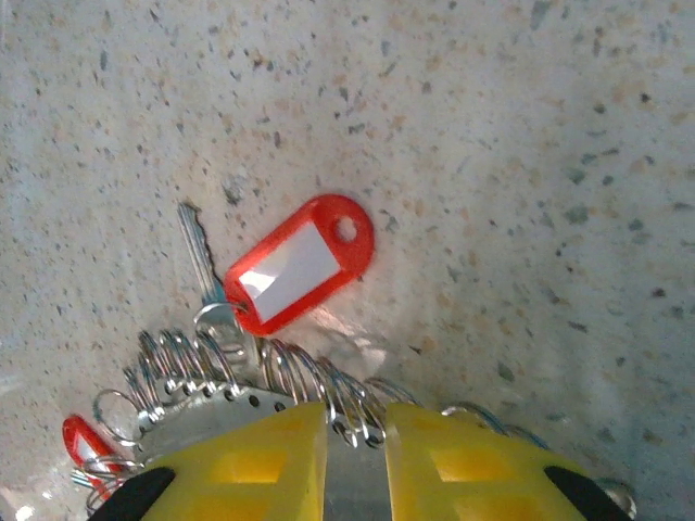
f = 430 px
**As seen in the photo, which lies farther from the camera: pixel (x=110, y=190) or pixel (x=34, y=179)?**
pixel (x=34, y=179)

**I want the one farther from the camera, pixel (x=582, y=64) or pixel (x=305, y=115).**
pixel (x=305, y=115)

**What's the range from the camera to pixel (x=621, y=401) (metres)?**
0.079

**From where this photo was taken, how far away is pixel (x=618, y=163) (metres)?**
0.072

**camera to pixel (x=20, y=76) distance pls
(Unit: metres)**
0.155

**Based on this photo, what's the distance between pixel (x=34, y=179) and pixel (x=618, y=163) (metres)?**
0.194

